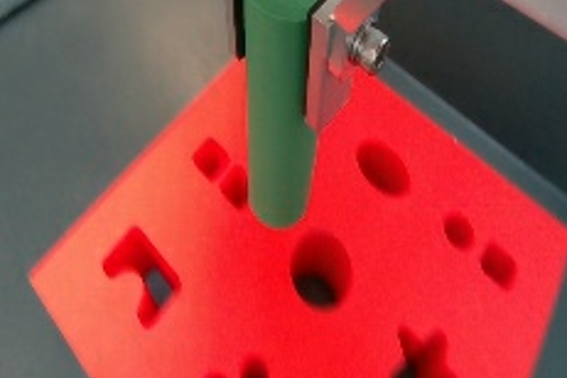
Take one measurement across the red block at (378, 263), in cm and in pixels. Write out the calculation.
Physical size ≈ 30.4 cm
Edges: (40, 263), (565, 263)
Size in the image = 565 - 40 = 525 px
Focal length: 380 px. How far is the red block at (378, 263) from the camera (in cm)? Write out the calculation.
Distance = focal length · physical size / size in the image = 380 · 30.4 / 525 = 22.0 cm
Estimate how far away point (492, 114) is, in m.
0.313
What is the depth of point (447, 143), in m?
0.258
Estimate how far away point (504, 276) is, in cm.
22.8
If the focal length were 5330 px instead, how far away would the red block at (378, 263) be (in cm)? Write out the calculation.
Distance = focal length · physical size / size in the image = 5330 · 30.4 / 525 = 308.6 cm
